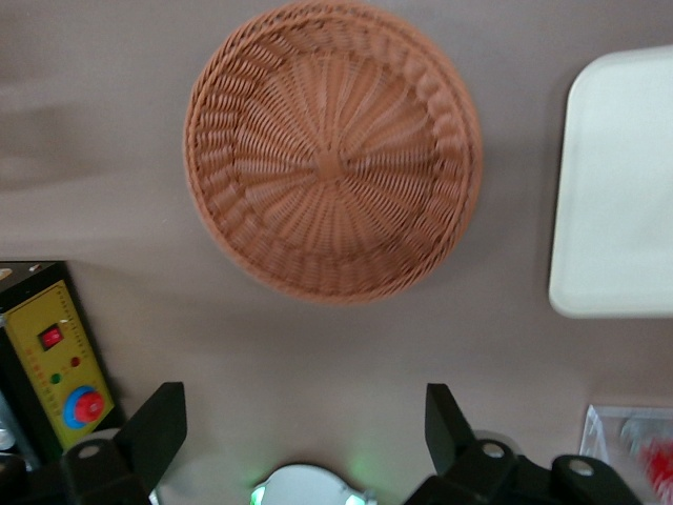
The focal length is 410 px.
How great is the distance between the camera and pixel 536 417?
1.767ft

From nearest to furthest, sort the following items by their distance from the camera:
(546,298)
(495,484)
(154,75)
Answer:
(495,484) < (154,75) < (546,298)

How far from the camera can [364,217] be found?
452 millimetres

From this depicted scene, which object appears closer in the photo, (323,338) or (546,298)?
(546,298)

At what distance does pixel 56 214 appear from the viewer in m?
0.535

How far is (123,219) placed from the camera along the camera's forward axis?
0.522m

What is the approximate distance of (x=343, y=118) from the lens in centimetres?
41.2

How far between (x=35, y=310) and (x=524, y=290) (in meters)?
0.602

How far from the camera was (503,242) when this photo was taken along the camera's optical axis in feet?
1.477

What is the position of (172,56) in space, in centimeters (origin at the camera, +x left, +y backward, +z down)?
(17.6, -42.9, -21.3)

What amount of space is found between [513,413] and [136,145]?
586 mm

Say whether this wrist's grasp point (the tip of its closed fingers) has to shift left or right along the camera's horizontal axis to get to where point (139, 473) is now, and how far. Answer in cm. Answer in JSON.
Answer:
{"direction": "left", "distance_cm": 4.5}

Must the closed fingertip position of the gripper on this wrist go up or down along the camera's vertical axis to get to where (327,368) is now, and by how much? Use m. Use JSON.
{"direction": "down", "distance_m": 0.101}

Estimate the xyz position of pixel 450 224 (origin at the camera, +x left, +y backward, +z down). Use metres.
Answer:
(-0.108, -0.396, -0.032)

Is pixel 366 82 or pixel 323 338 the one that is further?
pixel 323 338

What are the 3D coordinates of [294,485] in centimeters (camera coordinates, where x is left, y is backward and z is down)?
(6.7, -61.5, 34.5)

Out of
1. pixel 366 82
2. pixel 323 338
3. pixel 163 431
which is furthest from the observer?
pixel 323 338

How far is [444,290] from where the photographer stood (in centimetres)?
48.6

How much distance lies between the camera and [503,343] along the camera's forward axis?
0.502m

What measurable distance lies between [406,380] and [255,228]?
0.285m

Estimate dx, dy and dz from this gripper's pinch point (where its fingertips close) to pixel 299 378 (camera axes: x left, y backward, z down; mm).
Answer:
(45, -417, 119)

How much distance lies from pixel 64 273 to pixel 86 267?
31 mm

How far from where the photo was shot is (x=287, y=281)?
462 mm

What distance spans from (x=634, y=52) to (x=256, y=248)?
1.339 feet

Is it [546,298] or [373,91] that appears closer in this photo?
[373,91]

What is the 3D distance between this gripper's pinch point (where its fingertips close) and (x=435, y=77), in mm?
288

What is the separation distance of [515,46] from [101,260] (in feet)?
1.825
